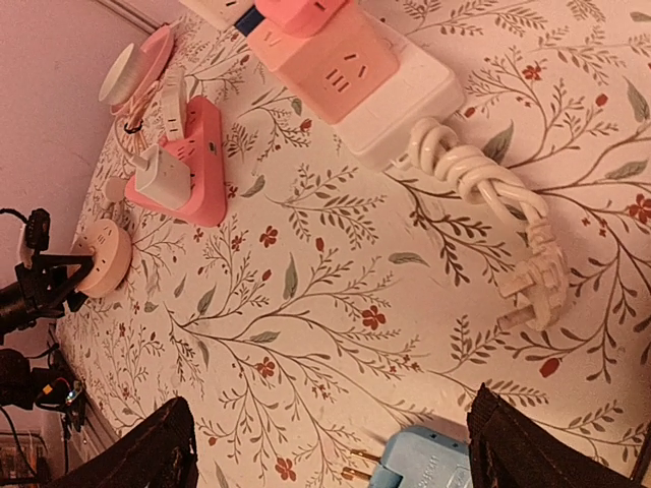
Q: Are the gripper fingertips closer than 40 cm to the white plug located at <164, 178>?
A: Yes.
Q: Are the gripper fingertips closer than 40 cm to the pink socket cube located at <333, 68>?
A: Yes.
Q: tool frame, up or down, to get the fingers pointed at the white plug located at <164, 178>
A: Up.
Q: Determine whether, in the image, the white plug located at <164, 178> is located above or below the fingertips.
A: Above.
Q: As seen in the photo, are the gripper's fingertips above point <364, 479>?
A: Yes.
